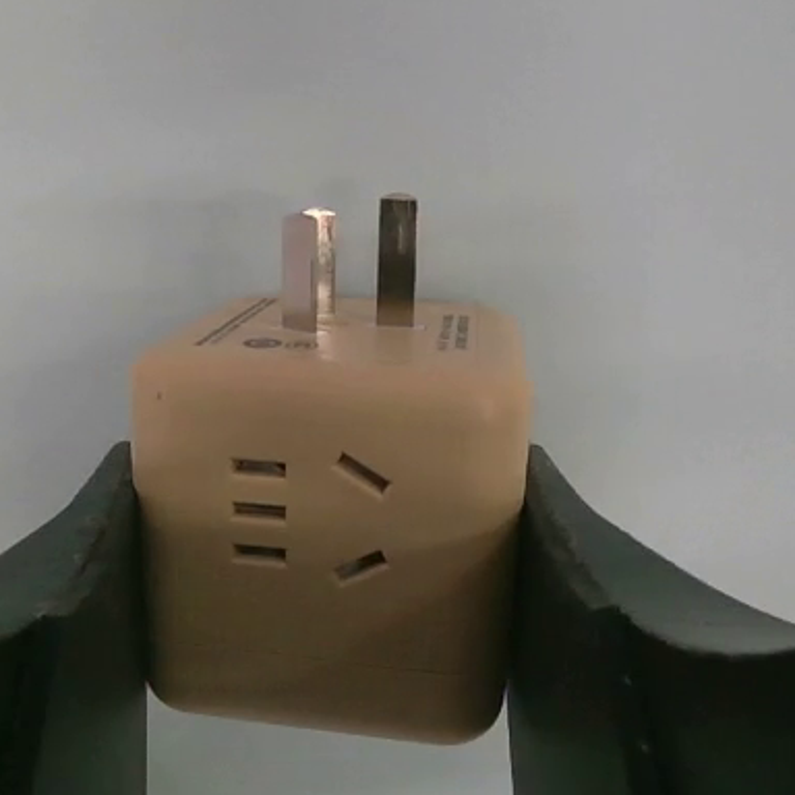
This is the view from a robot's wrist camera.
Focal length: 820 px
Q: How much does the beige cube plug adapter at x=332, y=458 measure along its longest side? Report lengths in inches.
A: I make the beige cube plug adapter at x=332, y=458 about 3.0 in.
